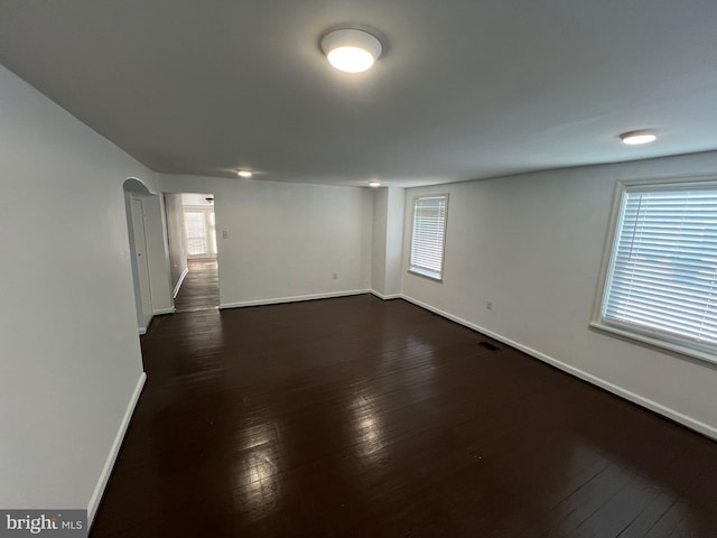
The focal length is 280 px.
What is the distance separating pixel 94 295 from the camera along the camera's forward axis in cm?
183

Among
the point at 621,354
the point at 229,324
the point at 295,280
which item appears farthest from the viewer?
the point at 295,280

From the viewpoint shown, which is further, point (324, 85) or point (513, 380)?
point (513, 380)

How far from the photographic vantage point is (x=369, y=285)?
637 cm

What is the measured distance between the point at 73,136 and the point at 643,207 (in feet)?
14.4

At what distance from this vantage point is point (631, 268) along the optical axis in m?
2.70

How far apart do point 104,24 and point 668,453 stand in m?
3.98

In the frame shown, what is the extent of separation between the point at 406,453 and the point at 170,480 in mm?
1557

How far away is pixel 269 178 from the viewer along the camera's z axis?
4703mm

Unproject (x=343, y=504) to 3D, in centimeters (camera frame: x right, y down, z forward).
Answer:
(-9, 139, 167)

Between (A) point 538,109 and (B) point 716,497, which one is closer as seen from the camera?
(A) point 538,109

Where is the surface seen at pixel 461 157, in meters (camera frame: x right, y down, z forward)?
(0.97, -1.05, 2.67)

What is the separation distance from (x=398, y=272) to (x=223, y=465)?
457 cm

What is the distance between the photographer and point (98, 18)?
0.85 metres

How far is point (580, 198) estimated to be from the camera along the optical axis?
2.98m

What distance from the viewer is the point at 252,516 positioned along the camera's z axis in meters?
1.59

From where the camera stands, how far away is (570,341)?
3.16 meters

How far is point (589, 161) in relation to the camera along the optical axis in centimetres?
273

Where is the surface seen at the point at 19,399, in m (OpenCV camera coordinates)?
(-1.33, 0.51, 1.11)

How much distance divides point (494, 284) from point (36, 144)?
175 inches

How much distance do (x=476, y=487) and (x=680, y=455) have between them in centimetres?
167

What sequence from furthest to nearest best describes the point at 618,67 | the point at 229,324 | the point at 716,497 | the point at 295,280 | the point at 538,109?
the point at 295,280 → the point at 229,324 → the point at 716,497 → the point at 538,109 → the point at 618,67

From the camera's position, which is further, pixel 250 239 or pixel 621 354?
pixel 250 239
